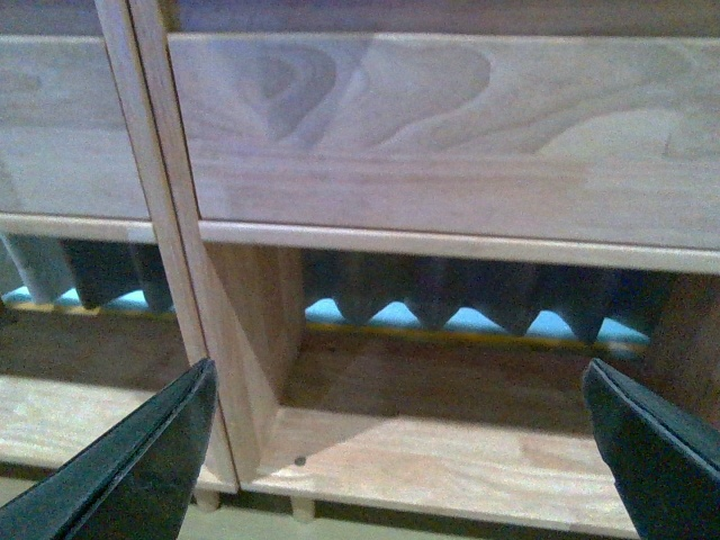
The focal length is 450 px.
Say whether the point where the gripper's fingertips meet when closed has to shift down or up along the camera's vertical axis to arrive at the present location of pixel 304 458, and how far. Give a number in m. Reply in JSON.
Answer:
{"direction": "down", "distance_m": 0.227}

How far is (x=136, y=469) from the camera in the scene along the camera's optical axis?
7.1 centimetres

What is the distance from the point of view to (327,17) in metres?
0.28

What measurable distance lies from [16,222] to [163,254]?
15.1 cm

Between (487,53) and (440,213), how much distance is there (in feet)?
0.37

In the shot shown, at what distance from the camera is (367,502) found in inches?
22.28

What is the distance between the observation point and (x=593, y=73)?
279 mm

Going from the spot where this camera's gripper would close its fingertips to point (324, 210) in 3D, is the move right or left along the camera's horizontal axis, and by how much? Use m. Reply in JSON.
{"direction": "left", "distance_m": 0.036}

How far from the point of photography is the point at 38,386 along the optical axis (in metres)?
0.73

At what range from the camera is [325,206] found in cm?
35.4

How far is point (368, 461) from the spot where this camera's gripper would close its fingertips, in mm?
550

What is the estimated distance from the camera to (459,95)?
0.29m

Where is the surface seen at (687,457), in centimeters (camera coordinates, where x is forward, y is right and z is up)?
(7.2, 5.3, -2.9)

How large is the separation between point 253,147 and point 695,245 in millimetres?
340

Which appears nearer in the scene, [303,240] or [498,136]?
[498,136]

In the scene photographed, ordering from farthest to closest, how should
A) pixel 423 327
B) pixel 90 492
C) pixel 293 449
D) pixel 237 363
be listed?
pixel 423 327, pixel 293 449, pixel 237 363, pixel 90 492

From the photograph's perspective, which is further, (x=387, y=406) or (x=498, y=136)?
(x=387, y=406)

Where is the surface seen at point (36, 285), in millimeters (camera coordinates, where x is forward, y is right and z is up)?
(849, -619, -19)

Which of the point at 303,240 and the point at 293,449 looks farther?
the point at 293,449

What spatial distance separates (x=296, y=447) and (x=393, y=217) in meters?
0.41

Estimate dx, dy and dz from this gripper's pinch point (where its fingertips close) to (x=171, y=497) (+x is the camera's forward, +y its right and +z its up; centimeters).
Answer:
(-1.8, -4.3, -1.9)

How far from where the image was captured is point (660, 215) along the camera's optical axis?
1.061 ft

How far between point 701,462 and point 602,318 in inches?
29.29

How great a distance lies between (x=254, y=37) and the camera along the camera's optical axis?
11.62 inches

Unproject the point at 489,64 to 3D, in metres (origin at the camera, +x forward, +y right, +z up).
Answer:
(0.283, 0.083, 0.134)

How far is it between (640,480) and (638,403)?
0.01 meters

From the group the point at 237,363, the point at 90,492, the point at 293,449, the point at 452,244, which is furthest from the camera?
the point at 293,449
